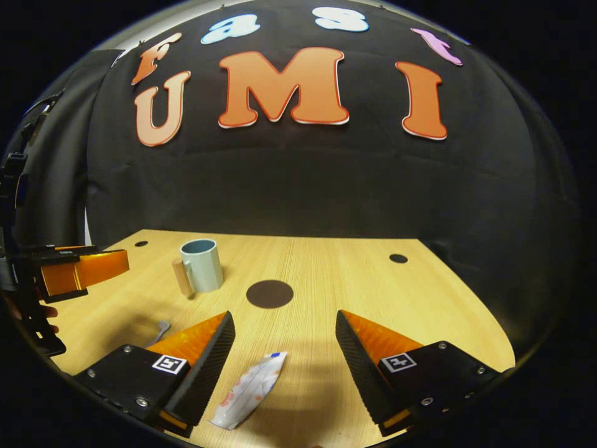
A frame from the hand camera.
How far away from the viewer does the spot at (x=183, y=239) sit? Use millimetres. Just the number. 559
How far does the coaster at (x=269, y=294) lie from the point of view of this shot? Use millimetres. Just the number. 329
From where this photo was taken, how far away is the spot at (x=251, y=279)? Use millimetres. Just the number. 374
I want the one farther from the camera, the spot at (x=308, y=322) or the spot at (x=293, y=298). spot at (x=293, y=298)
